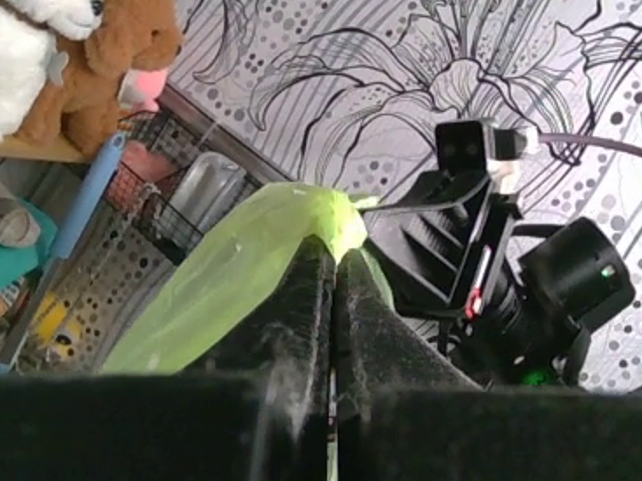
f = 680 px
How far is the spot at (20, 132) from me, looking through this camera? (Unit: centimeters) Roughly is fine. I'd say 69 cm.
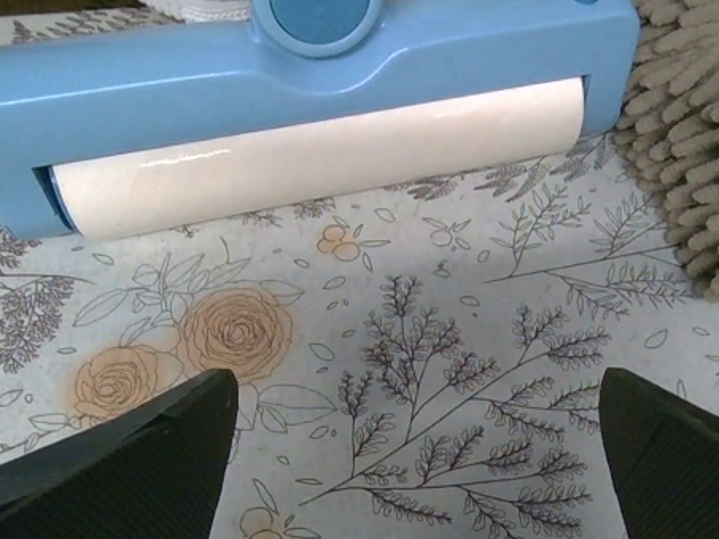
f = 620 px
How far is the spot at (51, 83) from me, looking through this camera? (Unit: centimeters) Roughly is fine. I'd say 19 cm.
